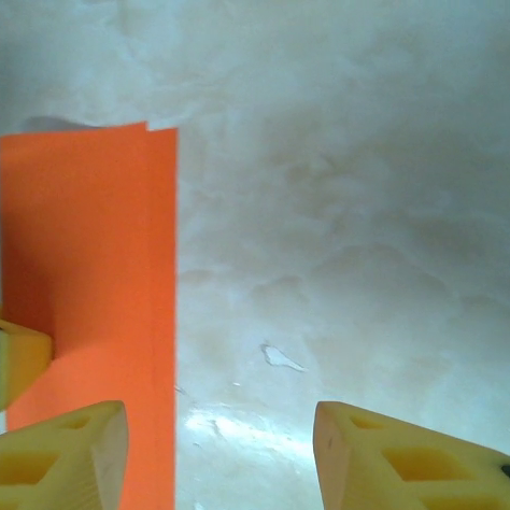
how far r the fingers from the white fleck at (x=274, y=355)
Answer in centimetres. Answer: 6.8 centimeters
How far do I need to slide sideways to line up with the orange sheet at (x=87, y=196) in centimetres? Answer: 6.2 centimeters left
My hand camera: how far up or down to the orange sheet from my aim in centimetres? Answer: 1.4 centimeters up
Can you tell how far the orange sheet is from the camera in centimetres? Answer: 20.0 centimeters
